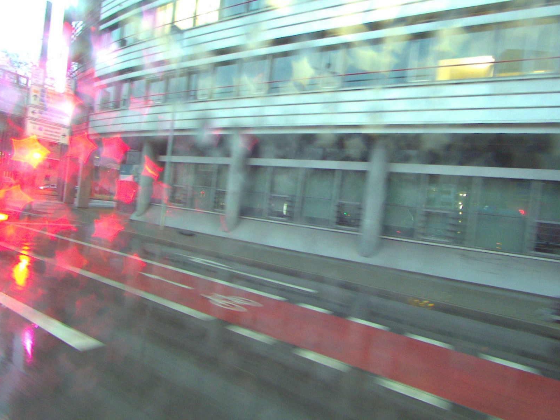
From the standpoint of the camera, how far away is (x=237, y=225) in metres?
14.7

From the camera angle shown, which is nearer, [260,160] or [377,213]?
[377,213]

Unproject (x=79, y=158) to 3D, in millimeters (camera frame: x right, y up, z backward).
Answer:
(-12345, 3060, -21071)

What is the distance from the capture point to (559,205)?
33.5ft

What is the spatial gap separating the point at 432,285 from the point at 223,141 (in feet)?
34.6

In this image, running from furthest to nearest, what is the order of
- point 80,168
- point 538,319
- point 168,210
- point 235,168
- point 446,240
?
point 80,168, point 168,210, point 235,168, point 446,240, point 538,319

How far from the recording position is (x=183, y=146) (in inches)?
686

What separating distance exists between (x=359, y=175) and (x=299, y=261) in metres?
4.04

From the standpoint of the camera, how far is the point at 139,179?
69.2 feet

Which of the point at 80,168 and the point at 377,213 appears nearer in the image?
the point at 377,213

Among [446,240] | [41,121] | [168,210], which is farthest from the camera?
[41,121]

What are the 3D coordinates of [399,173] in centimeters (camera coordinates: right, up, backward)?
(411, 122, -1206)

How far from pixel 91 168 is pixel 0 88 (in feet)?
19.0

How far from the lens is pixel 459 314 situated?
7.70 m

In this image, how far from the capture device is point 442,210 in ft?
37.4

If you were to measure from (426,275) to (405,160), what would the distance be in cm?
383

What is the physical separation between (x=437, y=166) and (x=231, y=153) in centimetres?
863

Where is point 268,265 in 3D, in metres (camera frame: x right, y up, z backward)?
(-0.34, -1.61, -10.35)

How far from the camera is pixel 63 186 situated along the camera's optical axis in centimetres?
2073

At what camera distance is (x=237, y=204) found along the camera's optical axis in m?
14.6

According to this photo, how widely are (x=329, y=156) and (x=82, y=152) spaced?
16.1 m

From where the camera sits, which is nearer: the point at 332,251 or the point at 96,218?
the point at 332,251

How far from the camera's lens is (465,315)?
7.64 metres
